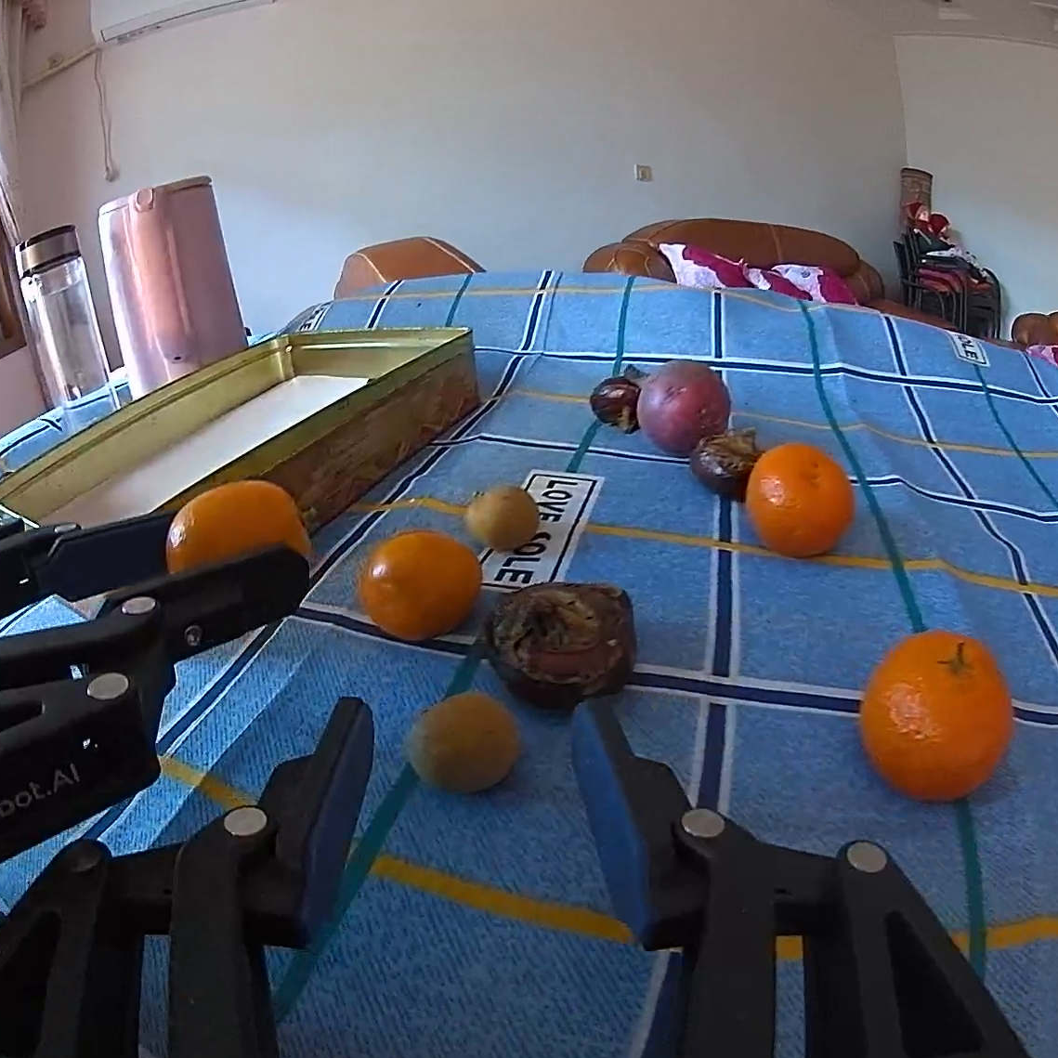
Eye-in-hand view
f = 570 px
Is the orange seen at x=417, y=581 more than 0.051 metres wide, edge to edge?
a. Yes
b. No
b.
